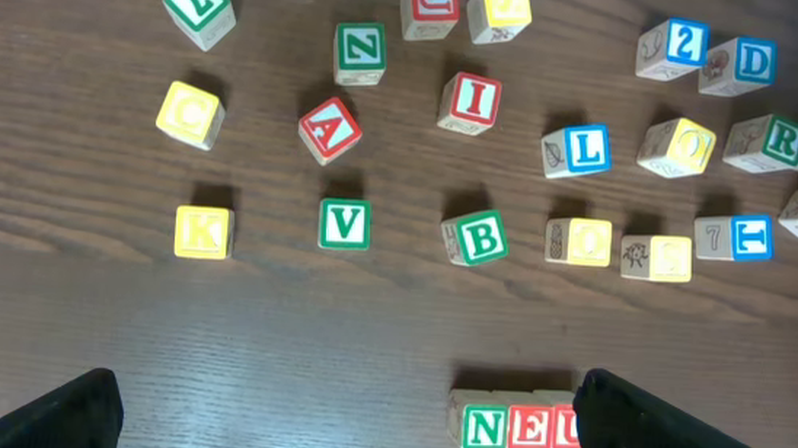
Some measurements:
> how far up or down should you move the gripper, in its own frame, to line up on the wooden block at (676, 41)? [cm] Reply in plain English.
For the arm to point straight at the wooden block at (676, 41), its up/down shift in gripper coordinates is 4.8 cm up.
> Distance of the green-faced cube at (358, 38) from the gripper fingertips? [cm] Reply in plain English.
Distance from the claw tips to the green-faced cube at (358, 38) is estimated at 25.0 cm.
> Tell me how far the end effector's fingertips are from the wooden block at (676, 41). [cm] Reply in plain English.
Distance from the claw tips to the wooden block at (676, 41) is estimated at 35.5 cm.
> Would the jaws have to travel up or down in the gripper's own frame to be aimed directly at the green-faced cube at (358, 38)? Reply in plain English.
In the tool frame, the vertical direction toward the green-faced cube at (358, 38) is up.
